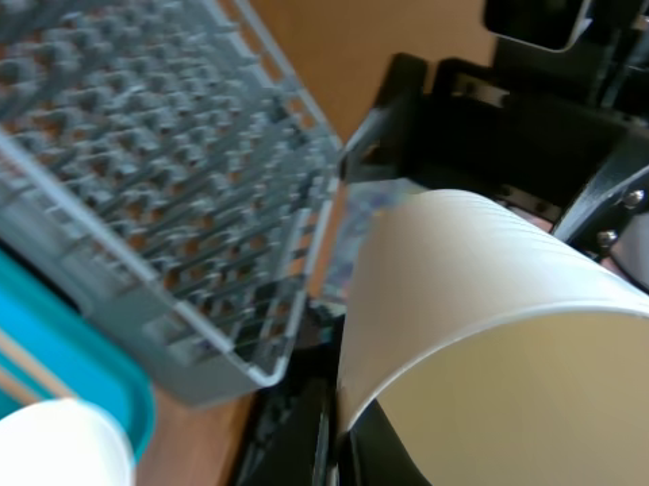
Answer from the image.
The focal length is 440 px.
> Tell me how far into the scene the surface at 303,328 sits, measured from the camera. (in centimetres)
In this image, the depth of the surface at 303,328 is roughly 64.1 centimetres.
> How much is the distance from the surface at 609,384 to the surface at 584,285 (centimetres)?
Between the surface at 609,384 and the surface at 584,285, the distance is 4.6 centimetres.
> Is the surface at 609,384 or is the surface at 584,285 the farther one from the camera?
Measured from the camera, the farther of the surface at 609,384 and the surface at 584,285 is the surface at 609,384.
